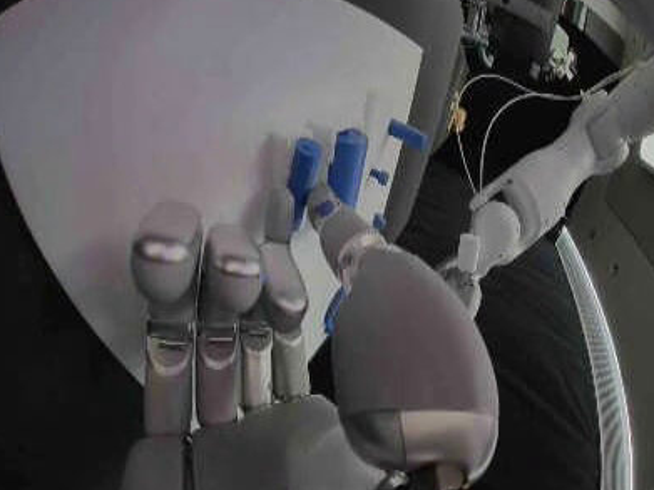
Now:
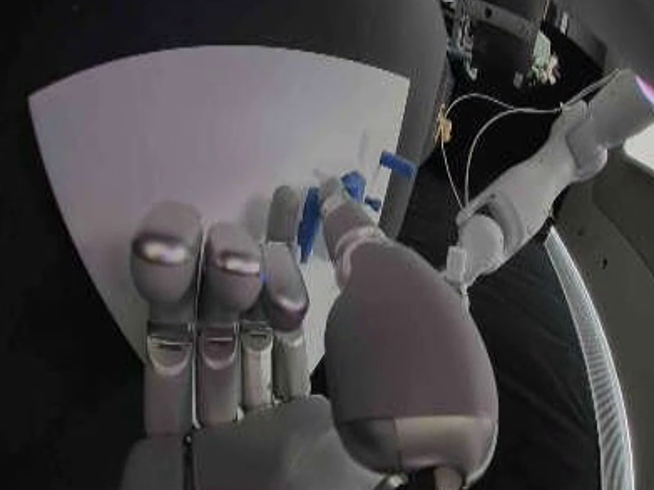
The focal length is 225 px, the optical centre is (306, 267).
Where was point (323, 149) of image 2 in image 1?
[320, 101]
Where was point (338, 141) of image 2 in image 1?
[339, 95]
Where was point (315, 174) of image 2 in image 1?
[308, 126]
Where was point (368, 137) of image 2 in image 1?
[375, 100]
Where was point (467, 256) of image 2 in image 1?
[480, 245]
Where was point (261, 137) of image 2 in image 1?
[239, 74]
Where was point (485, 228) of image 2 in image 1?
[501, 216]
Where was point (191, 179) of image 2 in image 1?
[147, 116]
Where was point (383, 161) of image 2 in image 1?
[393, 130]
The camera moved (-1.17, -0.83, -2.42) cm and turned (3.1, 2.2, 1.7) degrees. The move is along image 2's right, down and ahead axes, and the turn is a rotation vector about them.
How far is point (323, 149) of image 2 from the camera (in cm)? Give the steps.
In image 1: (320, 101)
Lens distortion: too large to triangulate
Estimated depth: about 16.1 cm
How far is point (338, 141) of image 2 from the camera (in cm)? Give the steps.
In image 1: (339, 95)
Lens distortion: too large to triangulate
Estimated depth: about 17.3 cm
